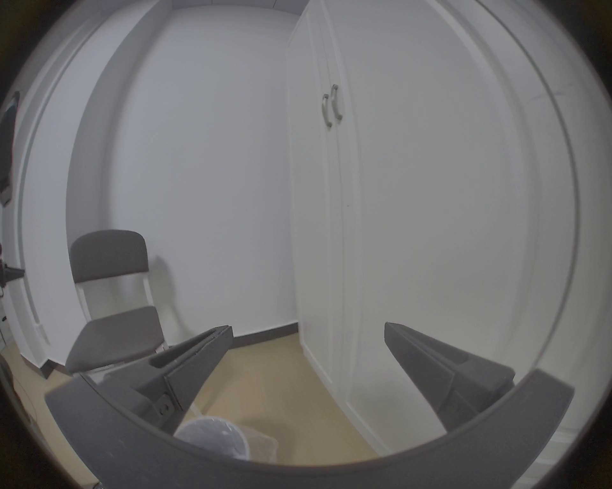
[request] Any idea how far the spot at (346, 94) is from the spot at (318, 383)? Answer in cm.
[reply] Approximately 107.7 centimetres.
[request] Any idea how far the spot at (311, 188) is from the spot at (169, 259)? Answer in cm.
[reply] Approximately 80.7 centimetres.
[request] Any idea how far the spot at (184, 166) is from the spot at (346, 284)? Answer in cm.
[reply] Approximately 94.2 centimetres.
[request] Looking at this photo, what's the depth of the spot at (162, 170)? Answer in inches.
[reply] Approximately 25.3 inches.
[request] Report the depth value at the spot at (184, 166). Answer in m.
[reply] Approximately 0.689 metres.
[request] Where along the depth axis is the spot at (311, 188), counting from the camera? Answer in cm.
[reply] Approximately 52.1 centimetres.
